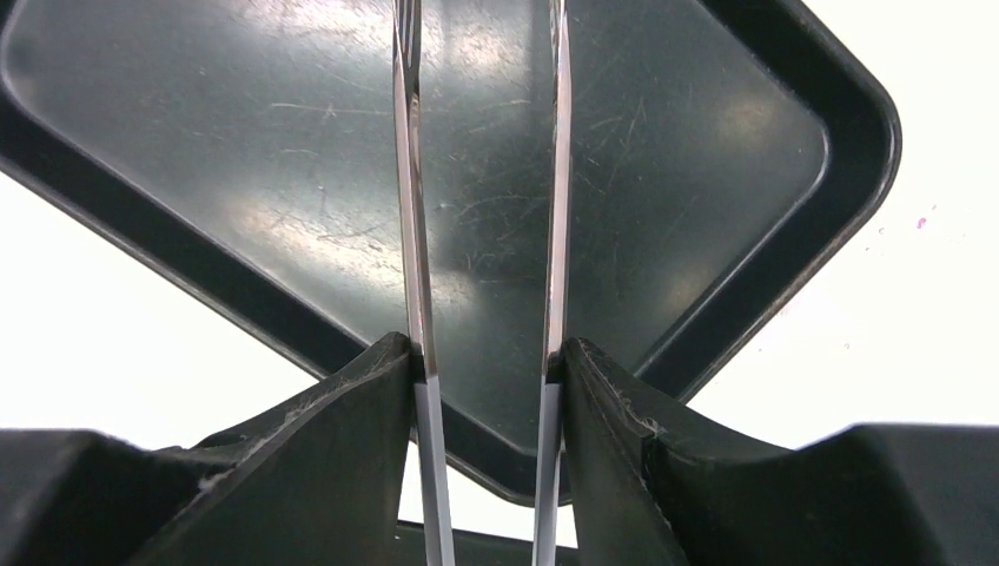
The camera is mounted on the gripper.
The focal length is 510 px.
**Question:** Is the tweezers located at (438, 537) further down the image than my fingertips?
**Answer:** yes

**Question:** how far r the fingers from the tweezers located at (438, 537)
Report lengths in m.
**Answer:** 0.052 m

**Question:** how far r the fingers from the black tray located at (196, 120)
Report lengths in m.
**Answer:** 0.170 m

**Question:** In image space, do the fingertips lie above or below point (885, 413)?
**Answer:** above

